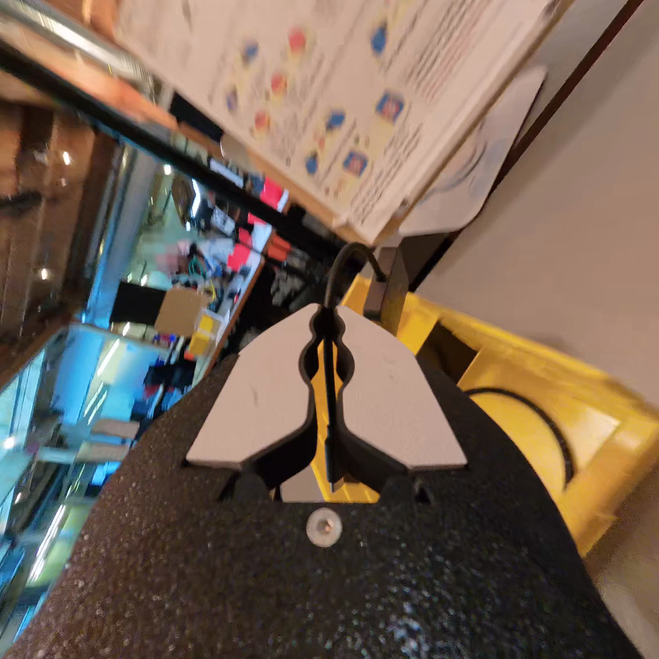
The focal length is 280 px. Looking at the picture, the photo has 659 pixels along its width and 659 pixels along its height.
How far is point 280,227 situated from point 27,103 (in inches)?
204.92

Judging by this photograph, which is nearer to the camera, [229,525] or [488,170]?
[229,525]

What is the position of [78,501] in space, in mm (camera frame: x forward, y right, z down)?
(4834, -4334, 2959)

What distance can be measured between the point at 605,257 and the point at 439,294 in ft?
0.547

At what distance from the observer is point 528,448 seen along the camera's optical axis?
0.790ft

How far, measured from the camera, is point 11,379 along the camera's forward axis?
15.461 feet

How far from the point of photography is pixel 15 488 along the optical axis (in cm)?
462.2

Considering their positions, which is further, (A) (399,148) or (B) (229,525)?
(A) (399,148)

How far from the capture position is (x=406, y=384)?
8.3cm

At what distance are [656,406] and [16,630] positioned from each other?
708.3cm

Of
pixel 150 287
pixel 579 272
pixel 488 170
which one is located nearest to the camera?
pixel 579 272

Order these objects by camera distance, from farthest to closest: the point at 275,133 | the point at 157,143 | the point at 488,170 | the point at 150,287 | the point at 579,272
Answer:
1. the point at 150,287
2. the point at 157,143
3. the point at 488,170
4. the point at 275,133
5. the point at 579,272

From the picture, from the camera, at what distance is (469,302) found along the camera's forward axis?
0.345 meters

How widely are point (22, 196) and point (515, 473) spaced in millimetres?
5495

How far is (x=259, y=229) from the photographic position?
1.840 metres

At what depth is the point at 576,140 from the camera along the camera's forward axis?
0.305 m

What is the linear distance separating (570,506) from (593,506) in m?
0.011

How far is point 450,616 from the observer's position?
0.040 metres

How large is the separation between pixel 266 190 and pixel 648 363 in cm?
168.9

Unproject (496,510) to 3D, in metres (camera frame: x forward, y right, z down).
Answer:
(0.055, 0.032, 0.035)

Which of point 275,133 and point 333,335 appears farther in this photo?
point 275,133

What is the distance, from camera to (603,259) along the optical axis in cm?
24.7

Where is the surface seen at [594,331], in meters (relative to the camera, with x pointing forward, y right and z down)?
(0.234, 0.215, 0.002)
